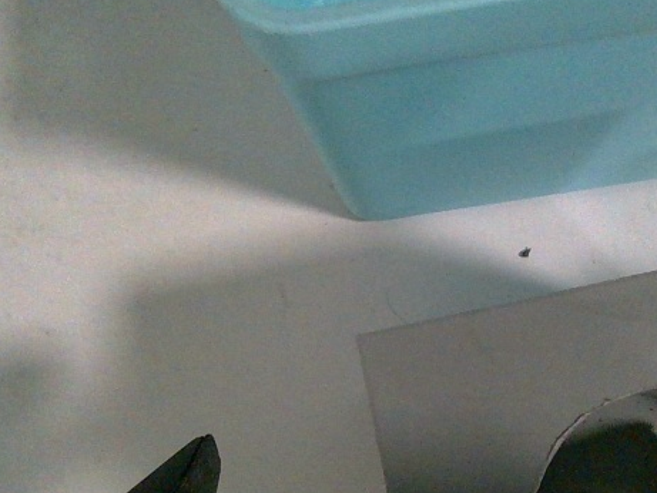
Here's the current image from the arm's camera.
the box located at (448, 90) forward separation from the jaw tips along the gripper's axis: 0.036 m.
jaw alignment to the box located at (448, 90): Right: 0.003 m, up: 0.054 m.
